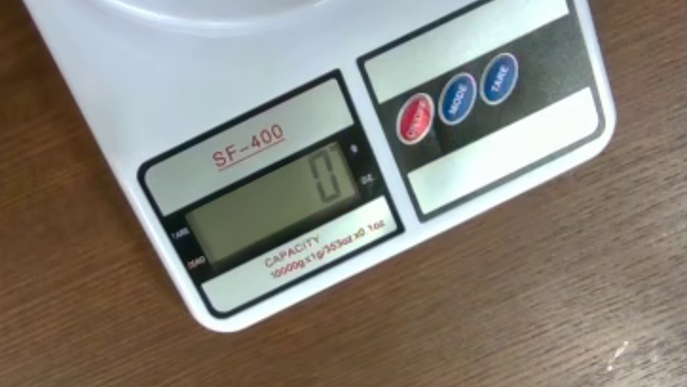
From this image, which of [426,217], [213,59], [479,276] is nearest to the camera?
[213,59]

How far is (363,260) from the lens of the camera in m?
0.20

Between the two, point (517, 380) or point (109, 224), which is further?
point (517, 380)

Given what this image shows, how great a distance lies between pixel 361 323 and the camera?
0.22m

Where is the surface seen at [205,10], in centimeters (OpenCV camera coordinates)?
(-3.8, -5.0, 17.2)

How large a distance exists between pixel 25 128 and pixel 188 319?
8.3cm

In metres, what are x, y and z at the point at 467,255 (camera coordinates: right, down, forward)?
(0.043, 0.022, 0.222)

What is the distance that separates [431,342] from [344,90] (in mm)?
96

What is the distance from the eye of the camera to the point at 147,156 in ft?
0.59

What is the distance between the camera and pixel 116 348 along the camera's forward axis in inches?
7.95

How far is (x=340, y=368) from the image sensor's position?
217mm

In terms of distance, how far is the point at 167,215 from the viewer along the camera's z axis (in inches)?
7.20

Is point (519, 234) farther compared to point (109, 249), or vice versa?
point (519, 234)

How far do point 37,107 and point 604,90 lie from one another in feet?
0.59

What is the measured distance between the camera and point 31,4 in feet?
0.56

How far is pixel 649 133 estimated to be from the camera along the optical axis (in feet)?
0.76

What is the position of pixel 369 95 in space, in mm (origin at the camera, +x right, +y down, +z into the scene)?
(7, -29, 191)

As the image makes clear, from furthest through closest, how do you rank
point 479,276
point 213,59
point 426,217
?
point 479,276, point 426,217, point 213,59

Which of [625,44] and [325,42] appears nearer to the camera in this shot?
[325,42]

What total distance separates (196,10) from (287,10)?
2.5 centimetres

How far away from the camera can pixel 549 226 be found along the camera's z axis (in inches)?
8.93

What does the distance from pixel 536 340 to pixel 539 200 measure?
52mm

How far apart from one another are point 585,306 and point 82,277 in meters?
0.18
